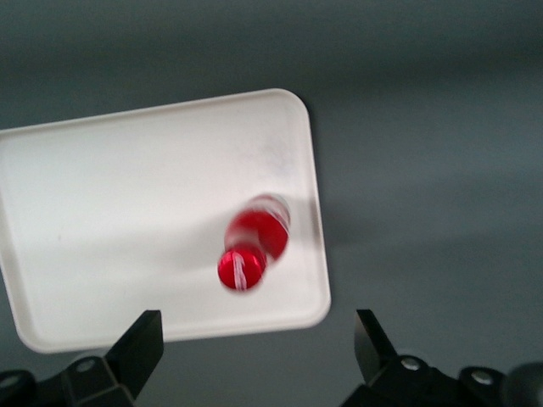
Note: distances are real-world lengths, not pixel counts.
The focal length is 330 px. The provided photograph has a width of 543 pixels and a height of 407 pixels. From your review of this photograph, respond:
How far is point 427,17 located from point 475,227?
23.0 cm

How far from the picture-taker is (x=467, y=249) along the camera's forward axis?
36.5 cm

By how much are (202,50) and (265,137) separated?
11.4cm

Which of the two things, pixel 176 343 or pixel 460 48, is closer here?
pixel 460 48

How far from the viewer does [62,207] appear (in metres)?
0.37

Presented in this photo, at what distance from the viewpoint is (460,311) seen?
0.38m

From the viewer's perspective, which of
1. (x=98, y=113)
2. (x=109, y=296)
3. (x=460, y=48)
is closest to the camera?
(x=460, y=48)

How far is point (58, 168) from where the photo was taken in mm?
368

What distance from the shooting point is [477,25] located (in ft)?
1.09

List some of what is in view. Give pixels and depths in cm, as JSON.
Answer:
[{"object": "tray", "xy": [126, 195], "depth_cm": 36.9}]

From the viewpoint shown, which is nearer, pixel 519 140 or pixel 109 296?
pixel 519 140

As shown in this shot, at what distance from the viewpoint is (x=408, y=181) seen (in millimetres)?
357

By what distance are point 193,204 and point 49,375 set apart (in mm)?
288

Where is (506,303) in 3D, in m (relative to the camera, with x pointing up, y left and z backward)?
(-0.116, -0.266, -0.372)

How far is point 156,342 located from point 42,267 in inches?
13.36

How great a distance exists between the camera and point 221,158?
359 millimetres

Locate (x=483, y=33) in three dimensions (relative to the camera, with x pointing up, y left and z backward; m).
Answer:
(0.175, -0.213, -0.333)

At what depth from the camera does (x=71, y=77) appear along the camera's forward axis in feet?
1.16
